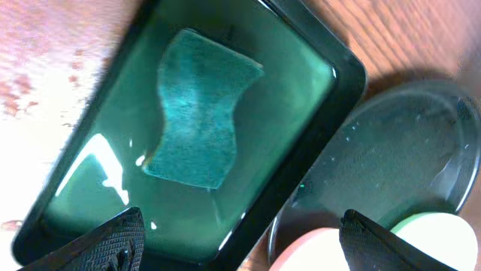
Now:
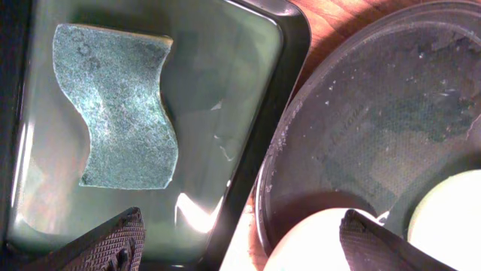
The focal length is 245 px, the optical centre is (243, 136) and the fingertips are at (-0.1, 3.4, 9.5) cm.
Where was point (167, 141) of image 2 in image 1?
[230, 147]
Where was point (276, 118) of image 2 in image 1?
[321, 145]
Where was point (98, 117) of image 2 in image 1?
[184, 115]
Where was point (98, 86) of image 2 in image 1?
[197, 89]
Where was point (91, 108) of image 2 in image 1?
[181, 105]
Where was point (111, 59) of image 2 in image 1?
[215, 70]
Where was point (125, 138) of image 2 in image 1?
[200, 138]
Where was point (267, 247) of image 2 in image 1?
[272, 255]
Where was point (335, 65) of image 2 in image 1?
[363, 111]
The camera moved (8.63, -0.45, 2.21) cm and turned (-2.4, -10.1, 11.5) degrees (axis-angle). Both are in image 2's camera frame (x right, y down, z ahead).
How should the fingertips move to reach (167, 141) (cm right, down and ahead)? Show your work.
In image 1: (230, 147)
Lens distortion: small
Corrected for the turn = (230, 147) rotated by (2.4, 10.1, -11.5) degrees = (275, 135)
Parallax in x = 275 - 167 = 108 px
Pixels from centre = 275 - 243 = 32 px
Depth = (focal length * move right - pixels from centre * move ahead) / parallax = (245 * 8.63 - 32 * 2.21) / 108 = (2114.35 - 70.72) / 108 = 2043.63 / 108 = 18.9 cm
Right of the camera = (x - centre x) * depth / focal length = (167 - 243) * 18.9 / 245 = -5.9 cm
Down from the camera = (y - centre y) * depth / focal length = (141 - 136) * 18.9 / 245 = 0.4 cm
From the fingertips = (right, down, depth) - fingertips = (-5.9, 0.4, 18.9) - (-0.1, 3.4, 9.5) = (-5.8, -3.0, 9.4) cm
Between the fingers? no
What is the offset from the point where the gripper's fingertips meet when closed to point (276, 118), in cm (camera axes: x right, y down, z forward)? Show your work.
In image 1: (321, 145)
Lens distortion: small
Corrected for the turn = (321, 145) rotated by (2.4, 10.1, -11.5) degrees = (371, 114)
Parallax in x = 371 - 276 = 95 px
Pixels from centre = 371 - 243 = 128 px
Depth = (focal length * move right - pixels from centre * move ahead) / parallax = (245 * 8.63 - 128 * 2.21) / 95 = (2114.35 - 282.88) / 95 = 1831.47 / 95 = 19.3 cm
Right of the camera = (x - centre x) * depth / focal length = (276 - 243) * 19.3 / 245 = 2.6 cm
Down from the camera = (y - centre y) * depth / focal length = (118 - 136) * 19.3 / 245 = -1.4 cm
From the fingertips = (right, down, depth) - fingertips = (2.6, -1.4, 19.3) - (-0.1, 3.4, 9.5) = (2.7, -4.8, 9.8) cm
Between the fingers? no
